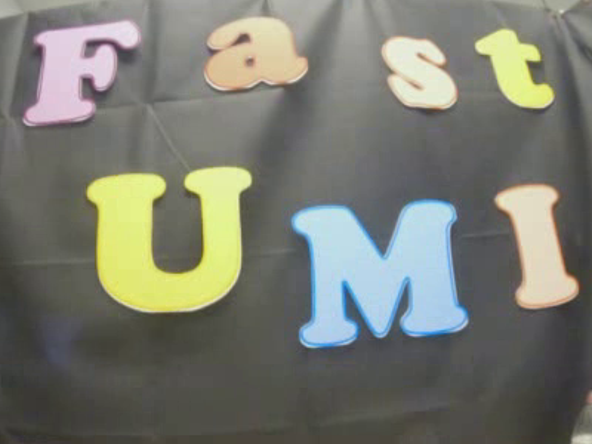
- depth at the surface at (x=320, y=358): 937 mm
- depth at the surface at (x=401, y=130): 1131 mm
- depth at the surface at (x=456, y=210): 1081 mm
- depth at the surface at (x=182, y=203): 991 mm
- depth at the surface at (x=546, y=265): 1062 mm
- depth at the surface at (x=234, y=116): 1086 mm
